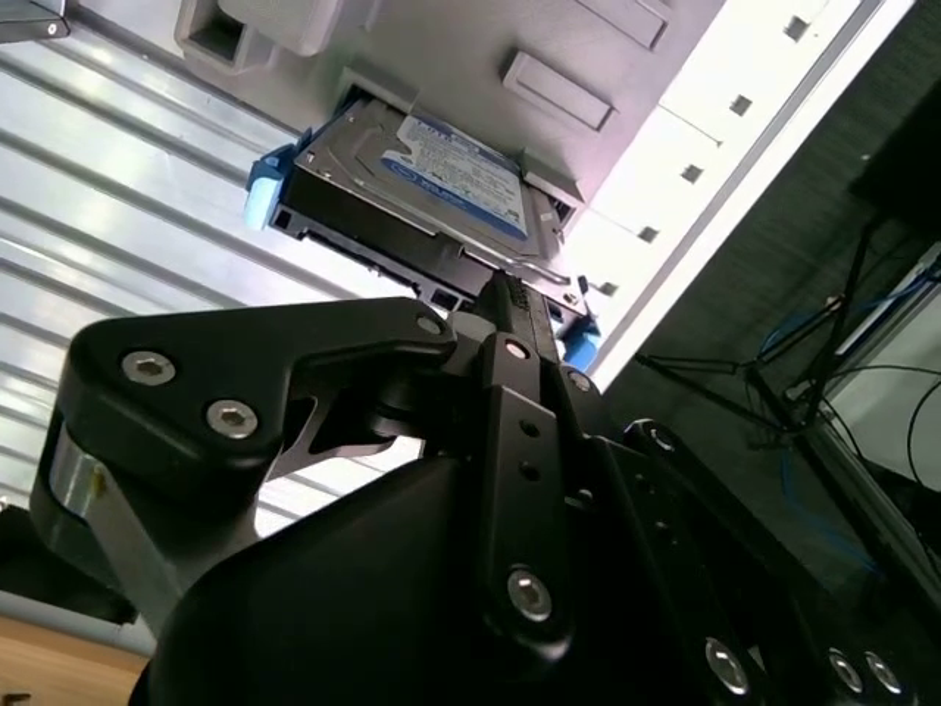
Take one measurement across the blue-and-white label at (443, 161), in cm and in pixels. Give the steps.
Real span ≈ 5.7 cm
Opposite edges: (397, 136), (522, 204)
Apparent span = √((522 − 397)² + (204 − 136)²) = 142 px
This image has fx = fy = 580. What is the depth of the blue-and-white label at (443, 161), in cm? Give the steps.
Depth = focal length × real span ÷ apparent span = 580 × 5.7 ÷ 142 = 23.3 cm
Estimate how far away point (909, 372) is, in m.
1.201
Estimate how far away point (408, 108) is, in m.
0.258
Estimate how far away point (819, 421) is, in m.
1.039
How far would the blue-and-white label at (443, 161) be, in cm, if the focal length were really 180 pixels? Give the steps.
Depth = focal length × real span ÷ apparent span = 180 × 5.7 ÷ 142 = 7.2 cm
